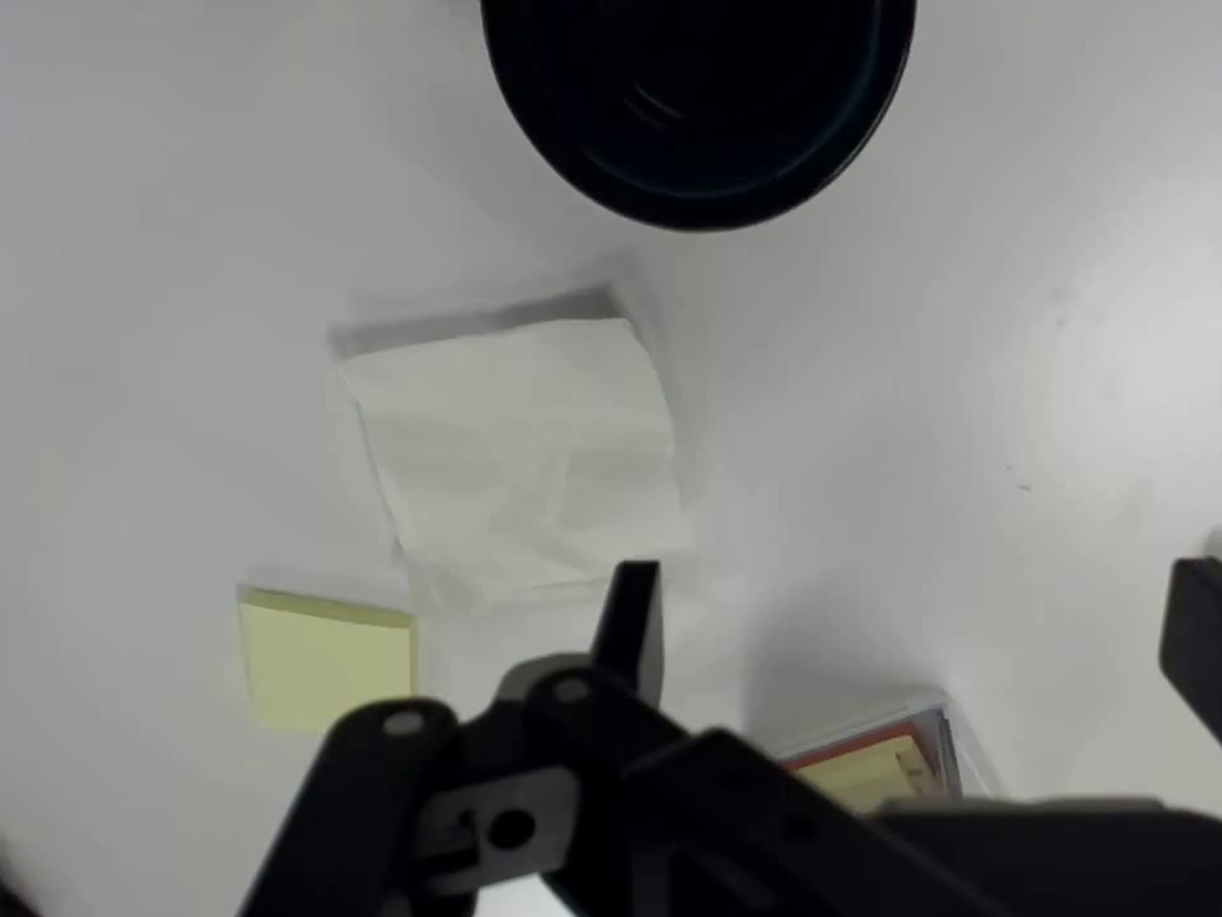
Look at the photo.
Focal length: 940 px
Q1. Which way does the yellow sticky note slide in the picture if it's pulled away from the dark mug, left or right?
A1. Left

Q2. In top-left-origin pixel coordinates, is the y of the yellow sticky note minus the y of the dark mug negative or positive?
A2. Positive

Q3. To slide the dark mug horizontally in the image until it touches the yellow sticky note, which way does the dark mug move, left or right?
A3. Left

